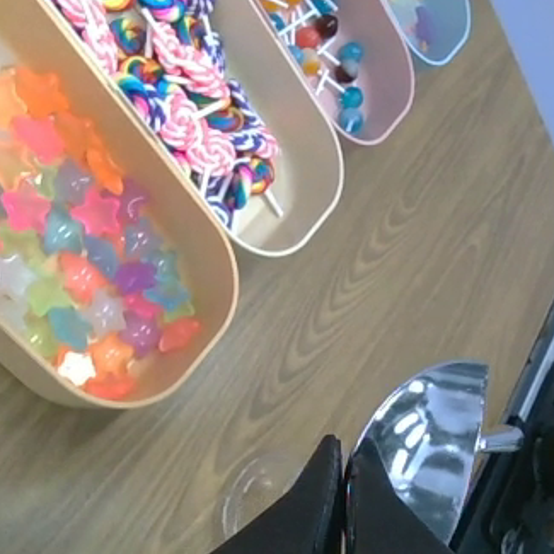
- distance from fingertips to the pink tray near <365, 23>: 35.7 cm.
